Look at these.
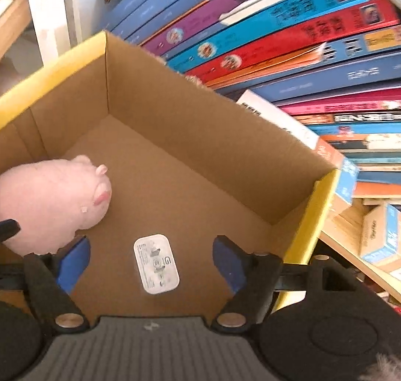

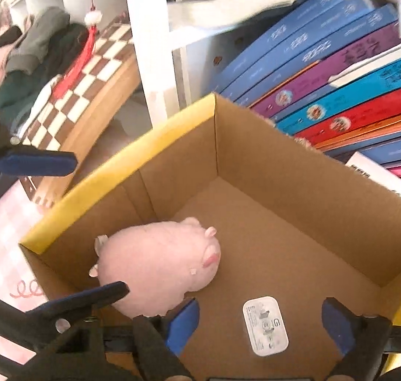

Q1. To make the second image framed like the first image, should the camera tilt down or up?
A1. down

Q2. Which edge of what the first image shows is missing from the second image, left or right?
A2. right

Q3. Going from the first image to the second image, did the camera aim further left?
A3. yes

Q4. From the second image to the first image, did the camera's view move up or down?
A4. down

